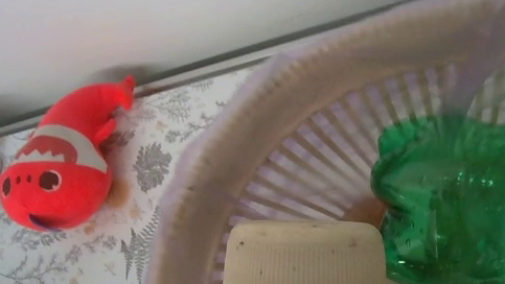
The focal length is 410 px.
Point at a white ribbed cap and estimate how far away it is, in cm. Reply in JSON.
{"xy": [296, 276], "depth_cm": 7.1}
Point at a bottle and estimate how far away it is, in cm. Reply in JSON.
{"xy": [468, 236], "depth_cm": 13.6}
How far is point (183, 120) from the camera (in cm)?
51.3
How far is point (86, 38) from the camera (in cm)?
50.5
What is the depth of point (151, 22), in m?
0.484
